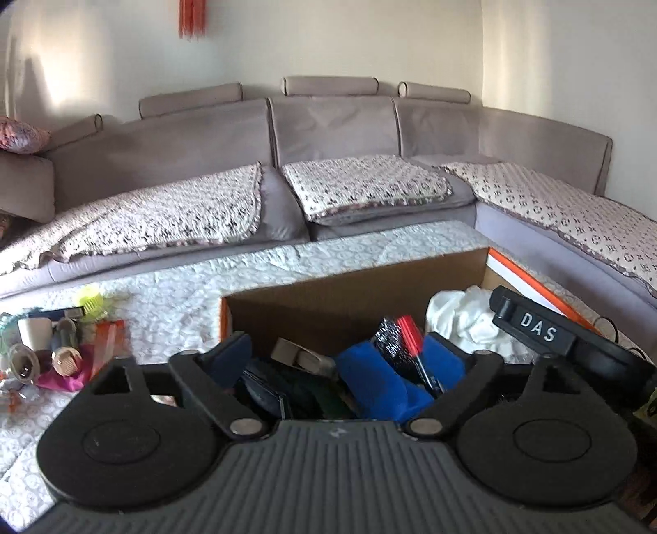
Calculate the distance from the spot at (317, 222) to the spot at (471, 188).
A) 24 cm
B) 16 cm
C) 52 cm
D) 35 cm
C)
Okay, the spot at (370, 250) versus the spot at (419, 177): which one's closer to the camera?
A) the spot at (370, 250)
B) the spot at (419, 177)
A)
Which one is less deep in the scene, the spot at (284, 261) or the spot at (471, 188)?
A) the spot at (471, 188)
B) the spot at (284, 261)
B)
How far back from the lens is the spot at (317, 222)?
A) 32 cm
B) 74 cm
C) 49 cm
B)
